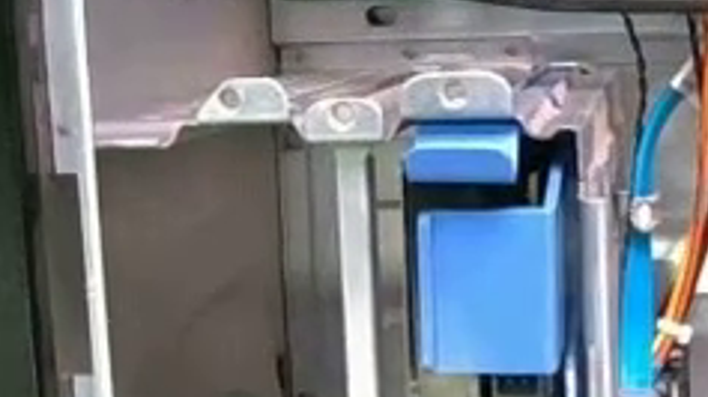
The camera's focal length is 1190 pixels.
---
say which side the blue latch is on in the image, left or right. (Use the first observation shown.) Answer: right
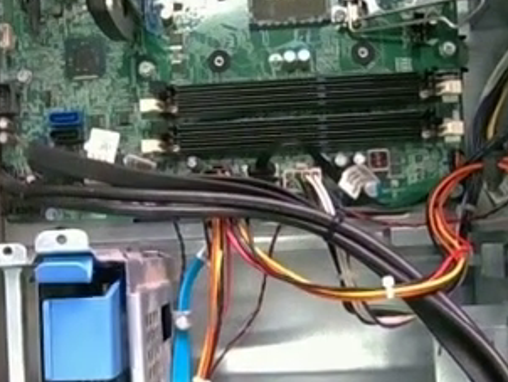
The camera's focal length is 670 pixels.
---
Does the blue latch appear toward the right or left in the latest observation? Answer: left
